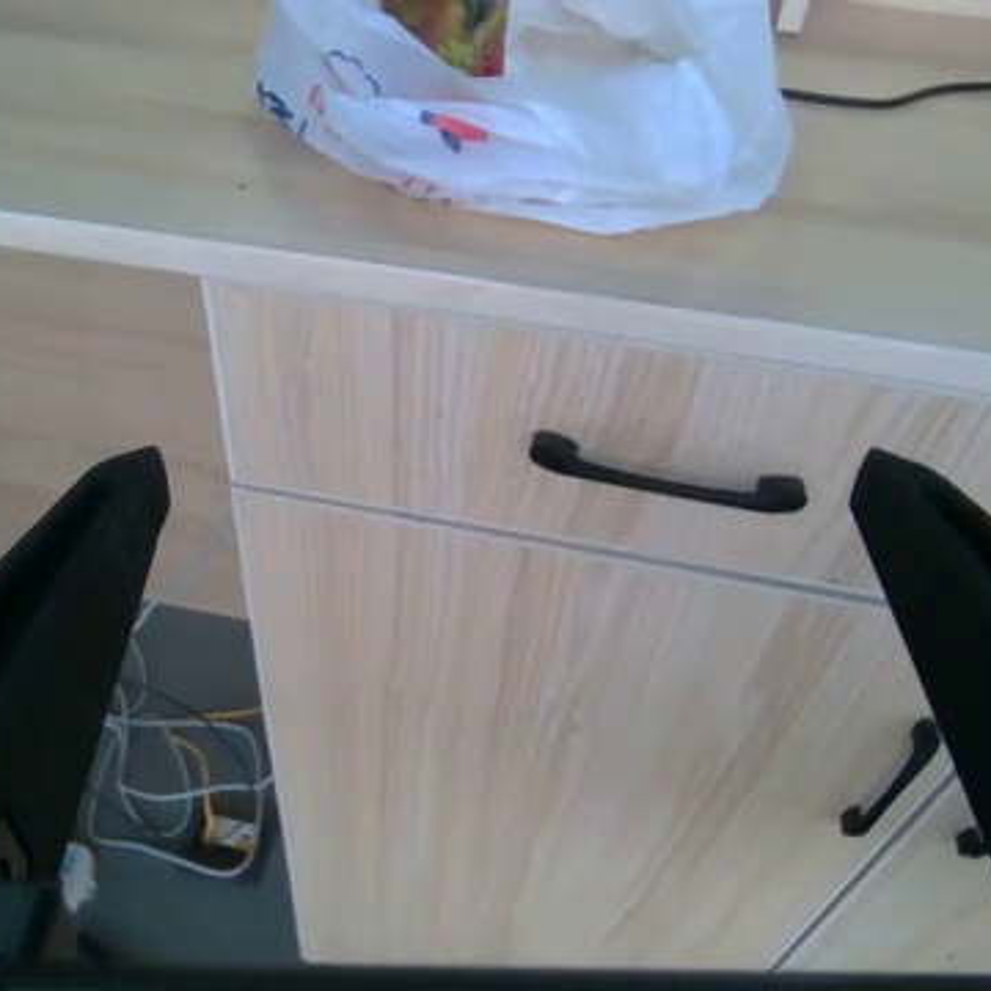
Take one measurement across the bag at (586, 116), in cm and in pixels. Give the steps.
Real size ≈ 24.5 cm
Edge pixels: (279, 116), (788, 116)
Size in the image = 788 − 279 = 509 px
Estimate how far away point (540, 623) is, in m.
0.529
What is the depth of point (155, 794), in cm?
118.6
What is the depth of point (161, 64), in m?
0.539
